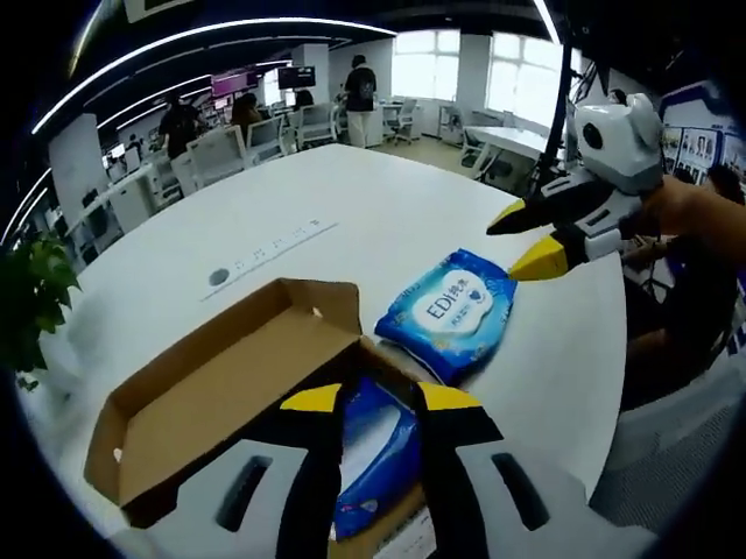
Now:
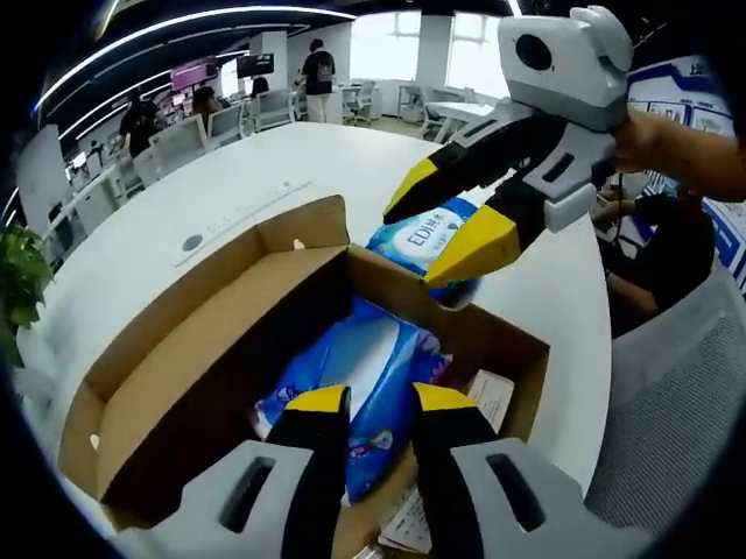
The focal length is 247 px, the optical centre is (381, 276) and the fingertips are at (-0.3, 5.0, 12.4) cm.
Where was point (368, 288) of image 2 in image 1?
[376, 374]
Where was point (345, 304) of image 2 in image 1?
[353, 384]
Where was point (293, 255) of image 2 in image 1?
[312, 322]
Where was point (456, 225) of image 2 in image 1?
[478, 293]
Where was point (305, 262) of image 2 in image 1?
[320, 343]
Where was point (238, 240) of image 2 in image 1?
[261, 292]
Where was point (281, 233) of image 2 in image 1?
[302, 294]
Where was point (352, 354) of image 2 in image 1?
[354, 429]
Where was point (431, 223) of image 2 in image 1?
[454, 290]
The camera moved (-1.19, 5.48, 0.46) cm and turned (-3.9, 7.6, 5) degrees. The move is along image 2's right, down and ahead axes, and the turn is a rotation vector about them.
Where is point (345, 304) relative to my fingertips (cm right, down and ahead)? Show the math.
Same point in image 1: (353, 384)
Lens distortion: too large to triangulate
Depth ≈ 18.3 cm
Right of the camera = (x − centre x) × depth / focal length = (345 − 381) × 18.3 / 247 = -2.7 cm
Down from the camera = (y − centre y) × depth / focal length = (304 − 276) × 18.3 / 247 = 2.1 cm
From the fingertips = (right, down, depth) − fingertips = (-2.7, 2.1, 18.3) − (-0.3, 5.0, 12.4) = (-2.4, -2.9, 5.9) cm
Would the fingertips close on that exact spot? no
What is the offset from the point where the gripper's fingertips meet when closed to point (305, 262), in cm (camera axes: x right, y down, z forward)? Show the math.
Same point in image 1: (320, 343)
Lens distortion: small
Corrected for the turn = (320, 343) rotated by (3.9, -7.6, -5) degrees = (291, 334)
Parallax in y = 334 − 262 = 72 px
Pixels from centre = 334 − 276 = 58 px
Depth = (focal length × move down − pixels from centre × move ahead) / parallax = (247 × 5.48 − 58 × 0.46) / 72 = (1353.56 − 26.68) / 72 = 1326.88 / 72 = 18.4 cm
Right of the camera ≈ -5.8 cm
Down from the camera ≈ -1.1 cm
From the fingertips = (right, down, depth) − fingertips = (-5.8, -1.1, 18.4) − (-0.3, 5.0, 12.4) = (-5.5, -6.1, 6.0) cm
Would the fingertips close on that exact spot? no
